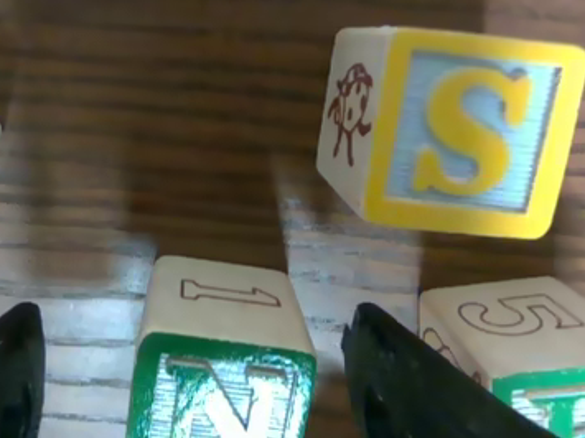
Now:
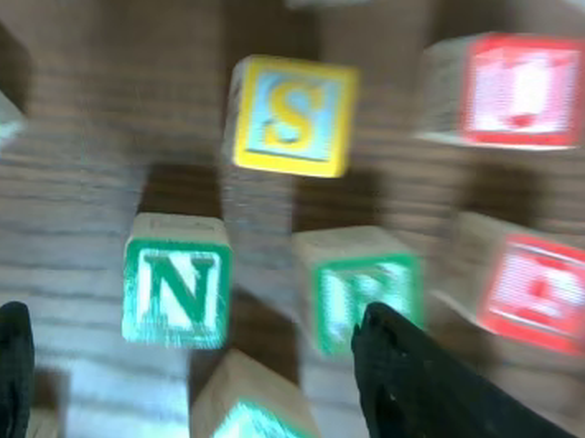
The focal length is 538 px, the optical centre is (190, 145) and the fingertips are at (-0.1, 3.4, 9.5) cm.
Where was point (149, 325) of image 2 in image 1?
out of view
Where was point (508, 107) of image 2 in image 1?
out of view
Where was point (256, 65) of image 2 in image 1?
[401, 44]
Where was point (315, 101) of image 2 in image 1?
[513, 106]
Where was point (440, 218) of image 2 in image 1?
out of view
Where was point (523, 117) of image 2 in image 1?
out of view
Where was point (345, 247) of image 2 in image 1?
[537, 339]
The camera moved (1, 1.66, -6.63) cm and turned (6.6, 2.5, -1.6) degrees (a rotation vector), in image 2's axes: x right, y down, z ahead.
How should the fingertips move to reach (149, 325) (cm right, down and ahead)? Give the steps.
In image 1: out of view, so can't triangulate
Depth by eye ~ 15.0 cm
Right of the camera = (x - centre x) * depth / focal length = (149 - 190) * 15.0 / 538 = -1.1 cm
Down from the camera = (y - centre y) * depth / focal length = (325 - 145) * 15.0 / 538 = 5.0 cm
From the fingertips = (right, down, depth) - fingertips = (-1.1, 5.0, 15.0) - (-0.1, 3.4, 9.5) = (-1.0, 1.6, 5.5) cm
Between the fingers? no
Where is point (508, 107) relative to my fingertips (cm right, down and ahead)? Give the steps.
In image 1: out of view, so can't triangulate
Depth by eye ~ 14.8 cm
Right of the camera = (x - centre x) * depth / focal length = (508 - 190) * 14.8 / 538 = 8.7 cm
Down from the camera = (y - centre y) * depth / focal length = (107 - 145) * 14.8 / 538 = -1.0 cm
From the fingertips = (right, down, depth) - fingertips = (8.7, -1.0, 14.8) - (-0.1, 3.4, 9.5) = (8.8, -4.4, 5.3) cm
Between the fingers? no
